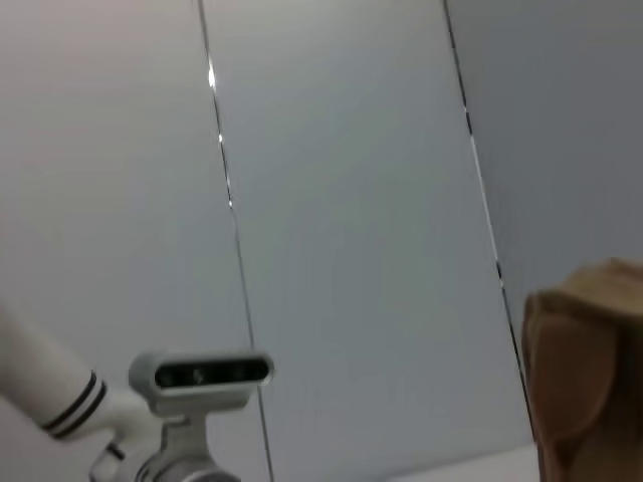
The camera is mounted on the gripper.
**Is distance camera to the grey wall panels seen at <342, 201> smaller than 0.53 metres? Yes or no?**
No.

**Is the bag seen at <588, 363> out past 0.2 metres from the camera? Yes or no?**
Yes.

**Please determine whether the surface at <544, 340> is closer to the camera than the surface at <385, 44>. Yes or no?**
Yes.

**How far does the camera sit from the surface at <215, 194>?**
About 0.884 metres.

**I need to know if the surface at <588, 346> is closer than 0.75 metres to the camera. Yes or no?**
Yes.

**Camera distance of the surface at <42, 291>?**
About 0.805 metres.

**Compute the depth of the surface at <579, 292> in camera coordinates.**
About 0.344 metres.

